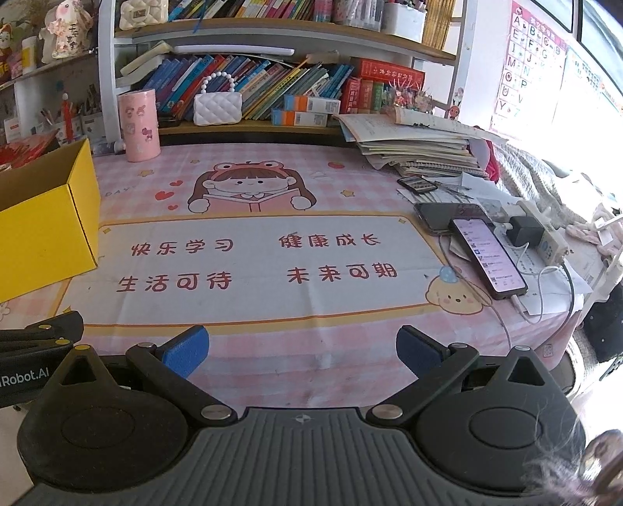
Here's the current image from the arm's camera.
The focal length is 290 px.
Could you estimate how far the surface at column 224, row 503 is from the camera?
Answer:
~3.2 cm
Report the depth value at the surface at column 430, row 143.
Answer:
~55.2 cm
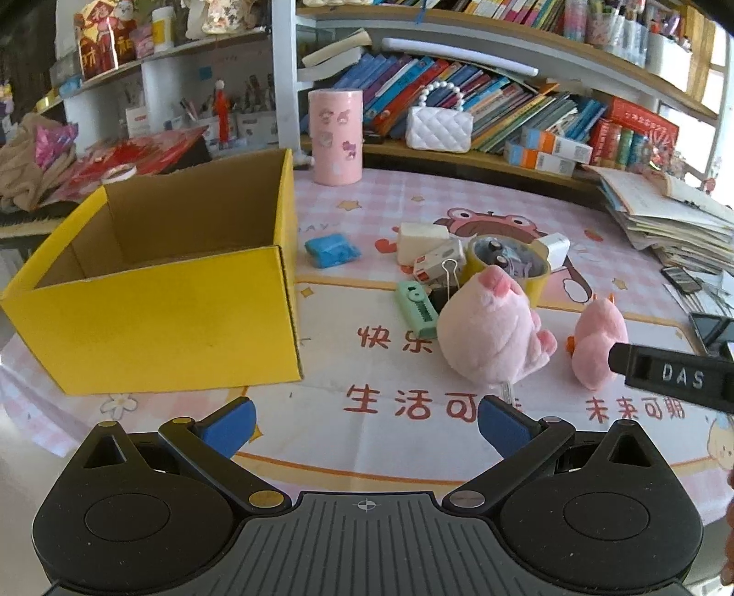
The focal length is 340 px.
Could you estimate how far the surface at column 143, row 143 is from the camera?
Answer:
~60.7 cm
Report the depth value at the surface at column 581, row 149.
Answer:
~52.6 cm
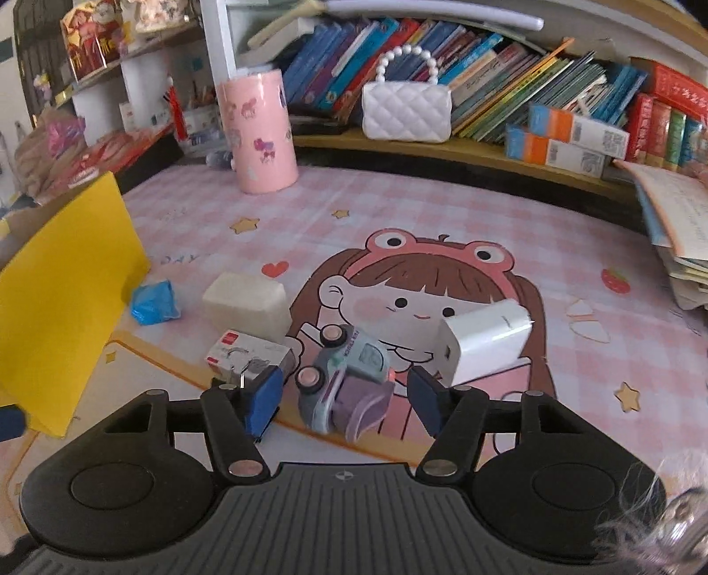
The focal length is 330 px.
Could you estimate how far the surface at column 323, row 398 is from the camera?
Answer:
~15.3 cm
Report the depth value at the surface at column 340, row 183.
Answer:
~42.1 cm
